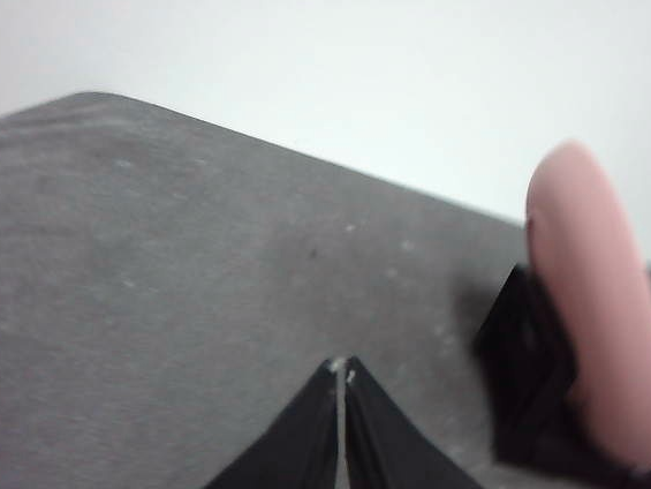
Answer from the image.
ok so the pink plate @ [597, 307] and the black rack @ [529, 376], which one is further away from the camera in this shot
The black rack

Which is the more faraway one, point [184, 421] or point [235, 125]?
Point [235, 125]

Give me the depth of point [1, 51]. Give it in cm.
~71.8 centimetres

Figure out whether point [136, 225] or point [326, 148] is nearer the camera.
Point [136, 225]

Checking: how far is point [1, 51] from the black rack @ [529, 376], in cm?
~76.6 centimetres

The pink plate @ [597, 307] and point [337, 46]: distance, in cm?
~51.4 centimetres

Depth of point [337, 46] minus depth of point [539, 414], in cm?
~36.3 centimetres

Estimate, in the real 3D scene, the distance from point [184, 421] to point [326, 148]. Give it in cm.
~51.2 centimetres

